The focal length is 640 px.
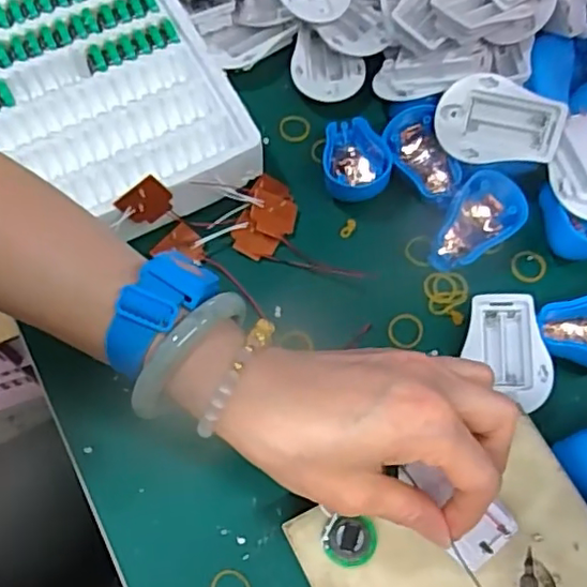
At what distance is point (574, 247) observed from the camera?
0.426 meters

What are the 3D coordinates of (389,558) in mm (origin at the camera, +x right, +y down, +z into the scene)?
(50, 138, 318)

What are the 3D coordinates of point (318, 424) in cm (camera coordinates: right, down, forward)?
(1.0, 5.2, 24.8)

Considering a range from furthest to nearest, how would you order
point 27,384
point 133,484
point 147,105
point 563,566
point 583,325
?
point 27,384 > point 147,105 > point 583,325 > point 133,484 > point 563,566

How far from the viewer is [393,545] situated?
321 millimetres

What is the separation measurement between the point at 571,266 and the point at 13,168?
13.84 inches

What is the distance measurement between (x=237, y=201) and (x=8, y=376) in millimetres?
492

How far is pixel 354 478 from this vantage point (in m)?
0.254

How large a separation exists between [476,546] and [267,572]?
0.120 metres

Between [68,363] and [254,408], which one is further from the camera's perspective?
[68,363]

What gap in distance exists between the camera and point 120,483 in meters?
0.371

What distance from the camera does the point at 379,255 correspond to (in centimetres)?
44.4

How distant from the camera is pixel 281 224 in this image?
0.442 metres

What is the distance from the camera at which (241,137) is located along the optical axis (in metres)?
0.435

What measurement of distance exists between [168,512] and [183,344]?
0.515 ft

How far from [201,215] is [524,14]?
0.252 meters

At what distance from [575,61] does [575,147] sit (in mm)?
82

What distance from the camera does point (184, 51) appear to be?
1.573 ft

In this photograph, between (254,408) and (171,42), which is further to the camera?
(171,42)

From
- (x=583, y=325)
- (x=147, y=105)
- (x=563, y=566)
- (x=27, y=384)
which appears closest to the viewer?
(x=563, y=566)

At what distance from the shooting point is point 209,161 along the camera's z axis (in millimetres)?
424

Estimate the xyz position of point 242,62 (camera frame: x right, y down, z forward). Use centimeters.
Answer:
(-3.8, -16.8, 49.5)

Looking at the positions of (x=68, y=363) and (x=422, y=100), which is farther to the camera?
(x=422, y=100)
